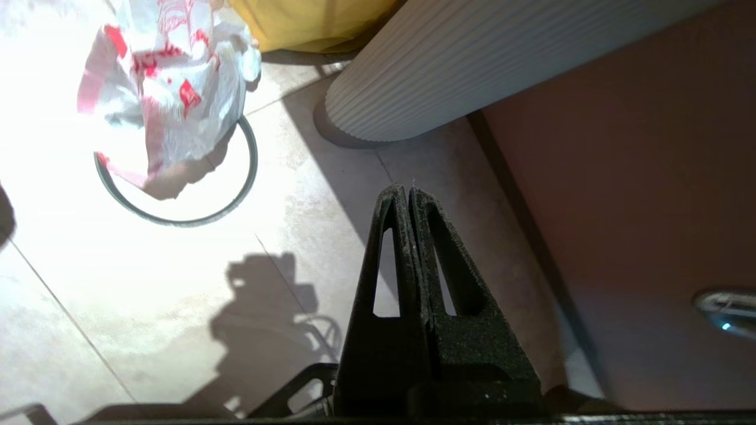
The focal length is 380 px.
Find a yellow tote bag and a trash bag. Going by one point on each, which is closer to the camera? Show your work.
Yellow tote bag: at (305, 25), depth ≈ 63.1 cm
Trash bag: at (172, 66), depth ≈ 37.6 cm
Comparison: 37.6 < 63.1
Closer: trash bag
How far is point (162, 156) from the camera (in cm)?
45.0
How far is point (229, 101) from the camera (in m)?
0.52
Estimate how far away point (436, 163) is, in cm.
90.3
